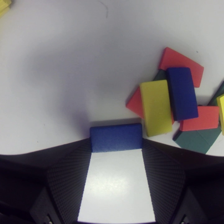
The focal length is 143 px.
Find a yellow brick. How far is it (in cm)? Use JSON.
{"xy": [155, 107], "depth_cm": 10.5}
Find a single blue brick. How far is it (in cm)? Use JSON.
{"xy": [115, 137], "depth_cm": 13.6}
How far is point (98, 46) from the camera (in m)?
0.11
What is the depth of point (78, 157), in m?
0.10
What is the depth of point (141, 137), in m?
0.14
